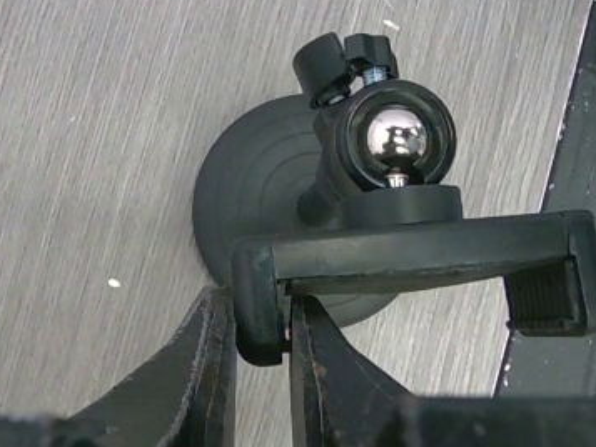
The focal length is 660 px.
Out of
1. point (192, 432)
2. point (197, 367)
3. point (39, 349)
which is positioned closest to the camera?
point (192, 432)

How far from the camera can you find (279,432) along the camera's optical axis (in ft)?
1.014

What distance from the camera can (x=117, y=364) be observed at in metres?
0.306

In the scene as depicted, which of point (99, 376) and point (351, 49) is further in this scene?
point (99, 376)

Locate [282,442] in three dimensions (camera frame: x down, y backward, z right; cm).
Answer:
(10.4, -30.9, -0.7)

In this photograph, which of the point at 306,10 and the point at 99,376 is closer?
the point at 99,376

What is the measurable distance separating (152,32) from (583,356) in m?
0.264

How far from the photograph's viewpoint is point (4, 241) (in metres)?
0.307

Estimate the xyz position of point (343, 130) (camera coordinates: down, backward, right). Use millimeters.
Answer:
(-20, -143, 10)

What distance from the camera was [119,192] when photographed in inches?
12.30

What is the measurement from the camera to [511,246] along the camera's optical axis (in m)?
0.129

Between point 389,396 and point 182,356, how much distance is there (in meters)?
0.033

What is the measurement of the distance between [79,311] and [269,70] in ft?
0.484

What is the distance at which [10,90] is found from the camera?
0.312m

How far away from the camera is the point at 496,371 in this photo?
1.046 ft

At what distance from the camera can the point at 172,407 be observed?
80 millimetres

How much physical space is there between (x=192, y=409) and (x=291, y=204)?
0.236m

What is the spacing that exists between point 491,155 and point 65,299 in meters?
0.218

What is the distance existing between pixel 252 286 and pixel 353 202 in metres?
0.033

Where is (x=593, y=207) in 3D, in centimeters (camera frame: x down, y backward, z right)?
(-0.8, -32.8, 14.6)

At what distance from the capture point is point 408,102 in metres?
0.144

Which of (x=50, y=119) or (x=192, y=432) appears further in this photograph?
(x=50, y=119)

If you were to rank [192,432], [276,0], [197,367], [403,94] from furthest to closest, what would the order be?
[276,0]
[403,94]
[197,367]
[192,432]
